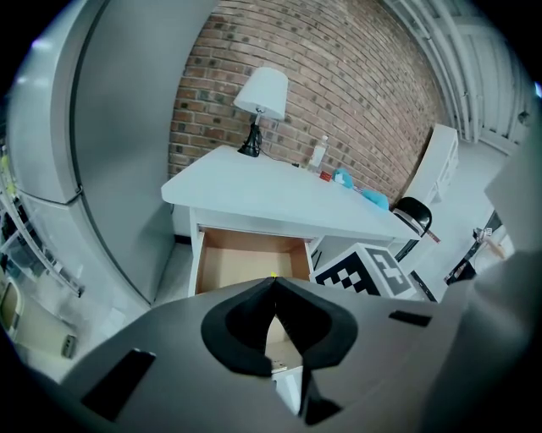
[INFO] the spot at pixel 212,213 depth: 23 cm
[INFO] the spot at pixel 262,271 distance to camera: 37 cm
[INFO] the spot at pixel 205,115 depth estimate: 50 cm
[INFO] lens-to-spot at pixel 249,213 distance: 18 cm
